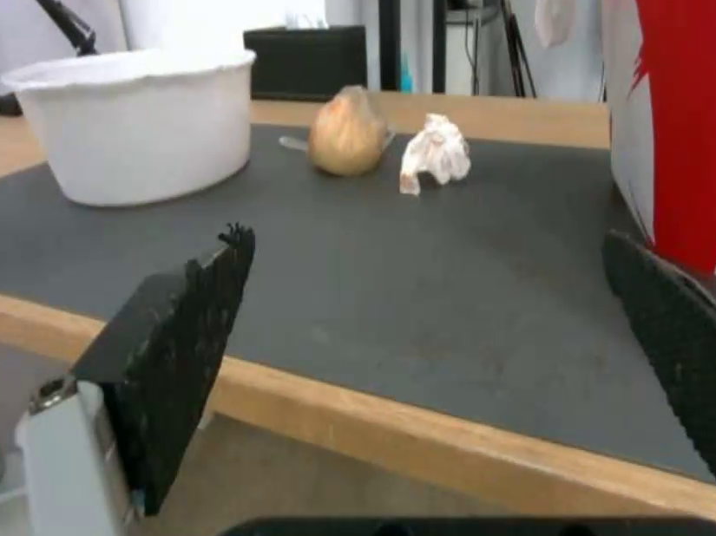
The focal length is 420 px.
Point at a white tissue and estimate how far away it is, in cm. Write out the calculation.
Location: (437, 149)
Edges: (404, 152), (469, 160)
Span in the image = sqrt((469 - 404)^2 + (160 - 152)^2) = 65 px
Physical span ≈ 6.7 cm
Depth = focal length * physical span / span in the image = 420 * 6.7 / 65 = 43.3 cm
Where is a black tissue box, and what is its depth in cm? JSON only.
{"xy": [305, 65], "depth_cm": 80.3}
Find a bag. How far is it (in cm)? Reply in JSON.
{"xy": [706, 17], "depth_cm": 17.9}
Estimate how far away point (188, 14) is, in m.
0.955
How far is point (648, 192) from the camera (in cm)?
24.5
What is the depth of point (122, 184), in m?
0.394
